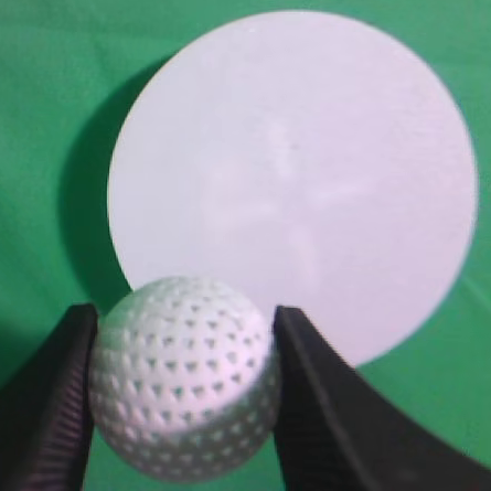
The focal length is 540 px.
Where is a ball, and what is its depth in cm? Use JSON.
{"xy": [185, 392], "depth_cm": 9.0}
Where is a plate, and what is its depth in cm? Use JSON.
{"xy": [301, 170], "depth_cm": 17.8}
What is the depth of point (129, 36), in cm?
18.7
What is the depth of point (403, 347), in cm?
18.5
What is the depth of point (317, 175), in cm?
17.8
